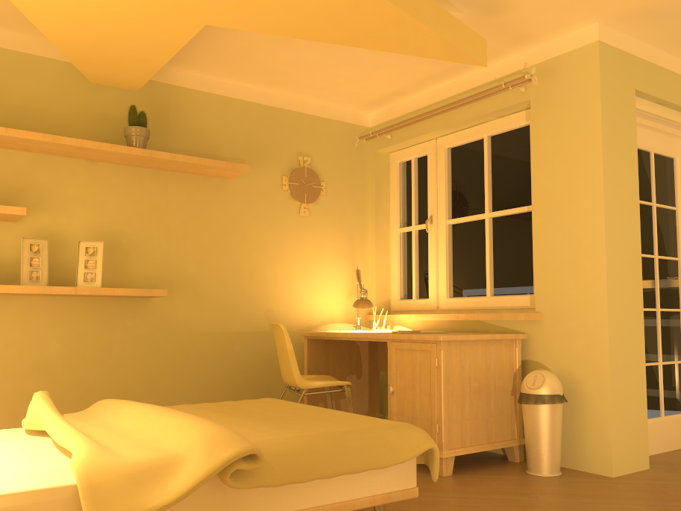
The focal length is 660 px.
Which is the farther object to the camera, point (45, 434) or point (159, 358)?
point (159, 358)

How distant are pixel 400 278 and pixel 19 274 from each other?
8.54 feet

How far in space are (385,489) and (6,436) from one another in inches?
53.5

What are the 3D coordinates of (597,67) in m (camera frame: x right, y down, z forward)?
(1.38, -1.01, 3.55)

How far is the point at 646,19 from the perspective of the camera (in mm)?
3534

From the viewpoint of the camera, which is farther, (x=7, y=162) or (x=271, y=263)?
(x=271, y=263)

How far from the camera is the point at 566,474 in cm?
341

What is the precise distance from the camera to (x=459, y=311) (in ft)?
14.7

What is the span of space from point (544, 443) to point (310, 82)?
8.91 ft

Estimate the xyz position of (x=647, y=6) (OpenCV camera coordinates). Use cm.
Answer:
(157, -128, 338)

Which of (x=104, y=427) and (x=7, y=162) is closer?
(x=104, y=427)

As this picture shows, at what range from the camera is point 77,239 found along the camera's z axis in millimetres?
3848

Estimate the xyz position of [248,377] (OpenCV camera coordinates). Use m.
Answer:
(-0.61, 0.81, 4.40)

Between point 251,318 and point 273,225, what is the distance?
66 centimetres

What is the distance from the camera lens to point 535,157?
3849 mm

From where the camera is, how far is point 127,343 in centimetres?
396

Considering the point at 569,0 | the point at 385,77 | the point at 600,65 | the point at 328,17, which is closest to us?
the point at 328,17

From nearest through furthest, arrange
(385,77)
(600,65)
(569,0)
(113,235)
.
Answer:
(569,0)
(600,65)
(113,235)
(385,77)

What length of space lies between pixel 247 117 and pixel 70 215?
1.37 metres

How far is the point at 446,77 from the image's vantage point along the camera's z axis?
4393 millimetres

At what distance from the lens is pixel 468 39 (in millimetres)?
3403

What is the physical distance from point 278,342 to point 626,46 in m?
2.63

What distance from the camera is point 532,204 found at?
3.84m
